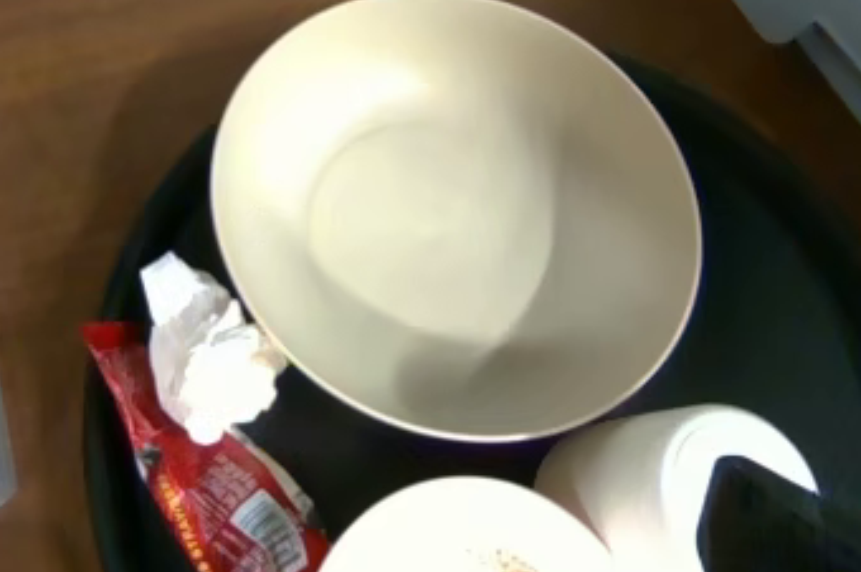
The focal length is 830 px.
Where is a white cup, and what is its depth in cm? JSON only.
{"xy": [624, 472], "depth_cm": 27.7}
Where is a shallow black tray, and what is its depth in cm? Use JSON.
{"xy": [804, 350], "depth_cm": 37.5}
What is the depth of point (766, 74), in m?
0.45
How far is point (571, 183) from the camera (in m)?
0.39
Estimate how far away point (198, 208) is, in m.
0.36
